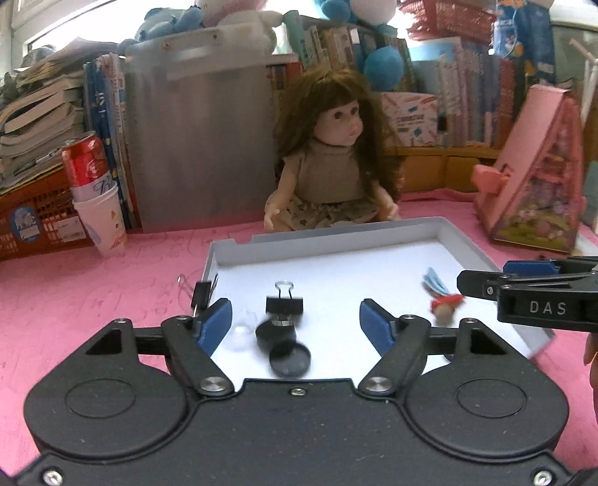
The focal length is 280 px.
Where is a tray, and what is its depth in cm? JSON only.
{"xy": [336, 230], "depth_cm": 33.3}
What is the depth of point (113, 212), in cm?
34.2
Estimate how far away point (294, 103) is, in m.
0.313
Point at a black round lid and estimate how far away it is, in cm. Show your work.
Position in the image: (289, 359)
Edge pixels: (268, 359), (311, 359)
Span in the image = 311 - 268 = 43 px
Real span ~ 3.4 cm
Depth = focal length * real span / span in the image = 280 * 3.4 / 43 = 22.1 cm
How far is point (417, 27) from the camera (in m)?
0.429
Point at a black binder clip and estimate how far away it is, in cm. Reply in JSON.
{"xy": [283, 305], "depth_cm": 24.3}
